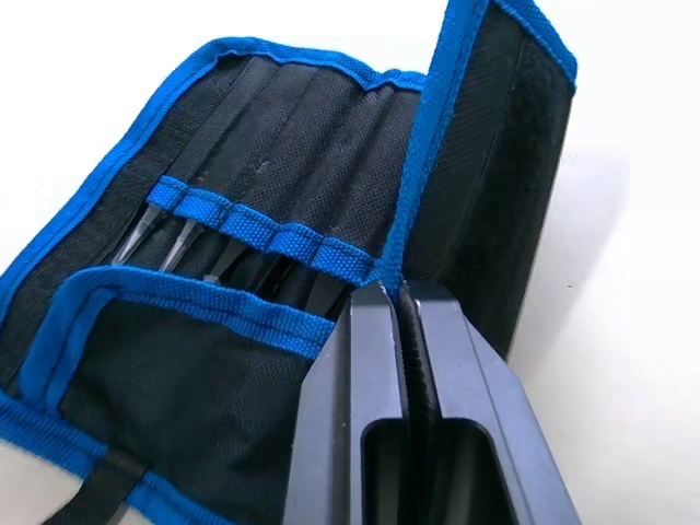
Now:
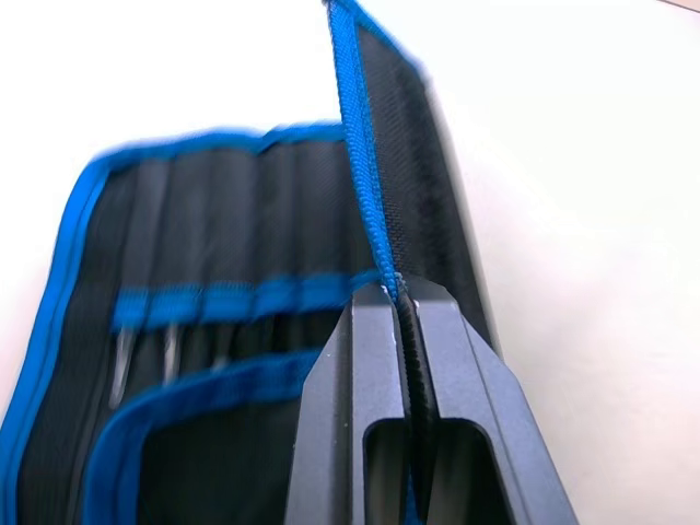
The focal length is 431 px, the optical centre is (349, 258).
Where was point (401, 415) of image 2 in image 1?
on the gripper
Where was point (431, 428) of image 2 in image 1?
on the gripper
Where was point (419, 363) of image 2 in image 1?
on the gripper
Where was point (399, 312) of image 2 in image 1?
on the gripper
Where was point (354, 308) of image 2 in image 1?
on the gripper
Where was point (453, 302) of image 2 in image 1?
on the gripper
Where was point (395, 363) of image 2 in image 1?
on the gripper
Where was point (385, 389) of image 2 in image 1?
on the gripper
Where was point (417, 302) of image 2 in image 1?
on the gripper
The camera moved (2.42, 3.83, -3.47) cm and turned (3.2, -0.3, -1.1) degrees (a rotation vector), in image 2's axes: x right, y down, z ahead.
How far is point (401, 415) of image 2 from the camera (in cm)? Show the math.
Same point in image 1: it moves with the camera, so can't triangulate
Depth by eye ≈ 5.8 cm
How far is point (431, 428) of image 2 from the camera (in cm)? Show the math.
Same point in image 1: it moves with the camera, so can't triangulate
Depth by eye ≈ 5.9 cm
